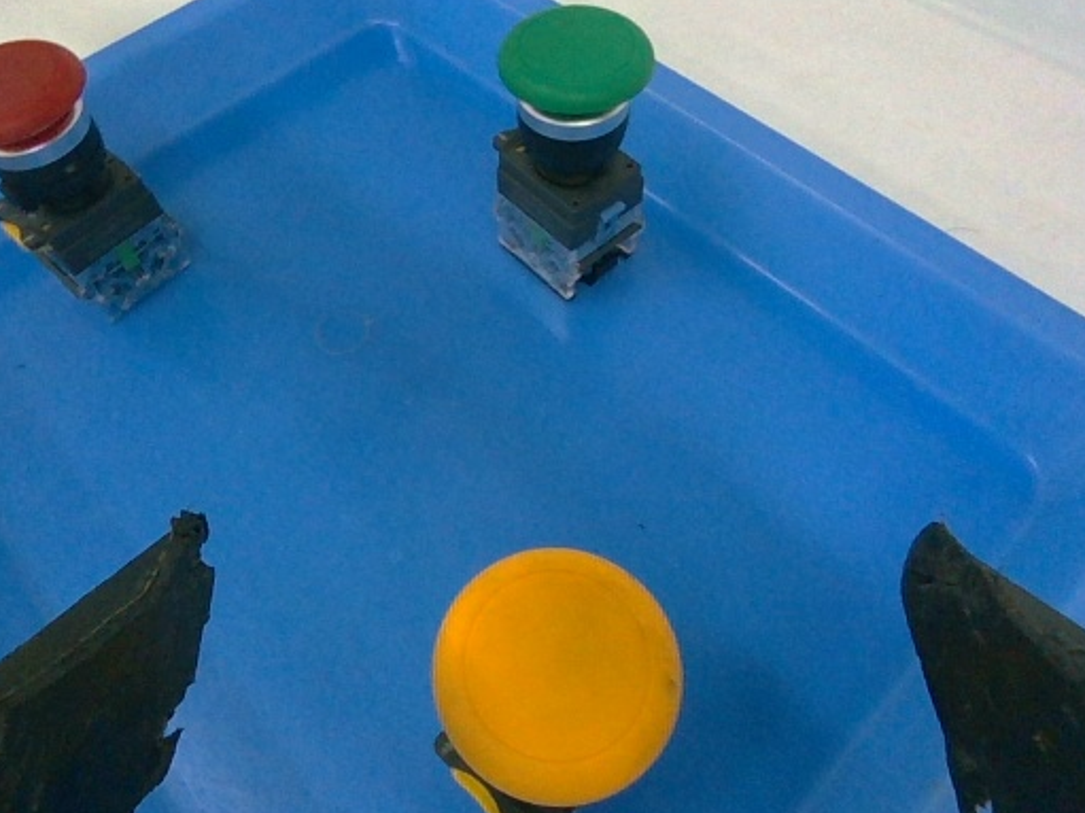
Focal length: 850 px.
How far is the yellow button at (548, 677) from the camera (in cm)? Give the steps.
Actual span ≈ 3.7 cm
Edge pixels: (481, 574), (622, 791)
Span in pixels = sqrt((622 - 481)^2 + (791 - 574)^2) = 259 px
Distance from the camera = focal length * actual span / span in pixels = 850 * 3.7 / 259 = 12.1 cm
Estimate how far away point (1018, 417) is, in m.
0.216
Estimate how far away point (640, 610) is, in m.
0.132
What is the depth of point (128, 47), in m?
0.288
